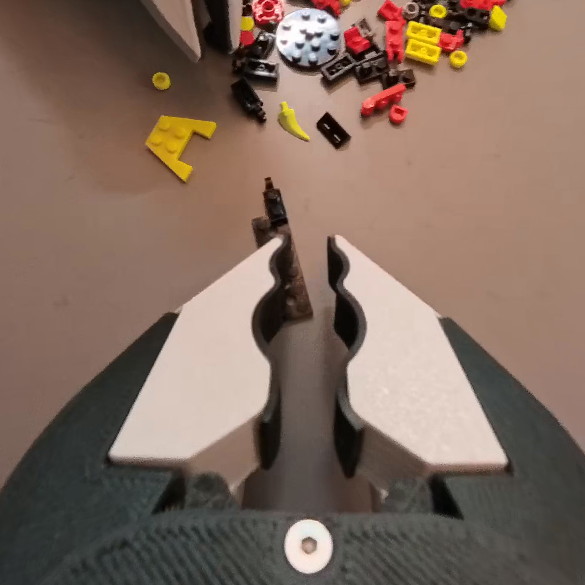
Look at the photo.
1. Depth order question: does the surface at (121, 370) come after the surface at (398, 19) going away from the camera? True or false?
False
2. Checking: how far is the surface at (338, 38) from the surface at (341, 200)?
83 millimetres
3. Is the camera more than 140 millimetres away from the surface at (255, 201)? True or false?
True
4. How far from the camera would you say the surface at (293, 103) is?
187 millimetres
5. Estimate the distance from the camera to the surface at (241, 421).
71 millimetres
